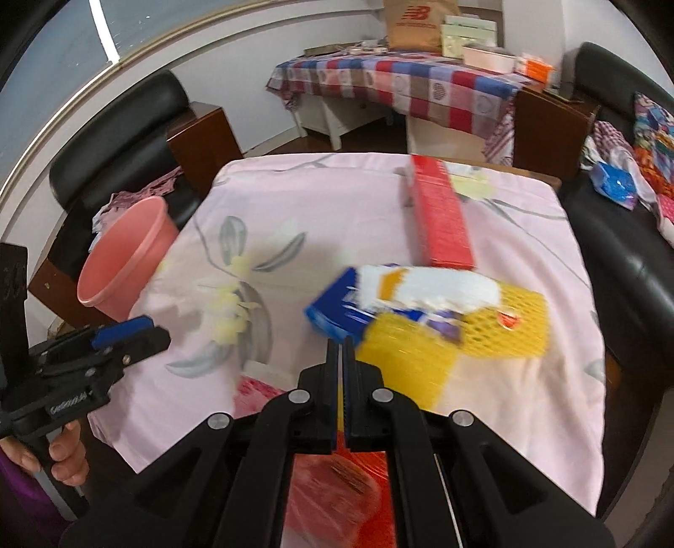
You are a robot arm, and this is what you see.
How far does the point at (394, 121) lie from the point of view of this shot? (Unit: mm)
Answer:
1360
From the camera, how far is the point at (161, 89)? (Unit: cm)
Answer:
70.0
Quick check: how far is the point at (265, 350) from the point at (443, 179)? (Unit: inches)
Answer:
9.0
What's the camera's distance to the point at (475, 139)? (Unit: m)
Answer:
0.624
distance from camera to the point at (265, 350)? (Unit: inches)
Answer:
7.9
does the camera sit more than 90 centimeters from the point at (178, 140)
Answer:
no
